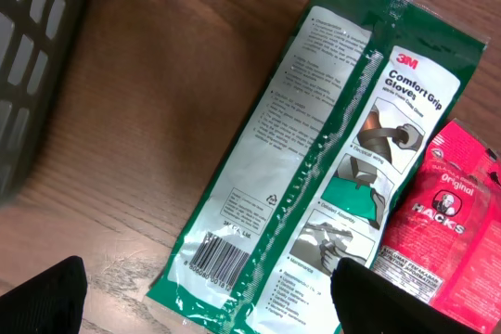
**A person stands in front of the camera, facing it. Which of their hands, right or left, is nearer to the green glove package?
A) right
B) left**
B) left

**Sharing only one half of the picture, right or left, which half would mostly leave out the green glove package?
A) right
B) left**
B) left

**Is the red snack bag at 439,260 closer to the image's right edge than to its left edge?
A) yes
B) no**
A) yes

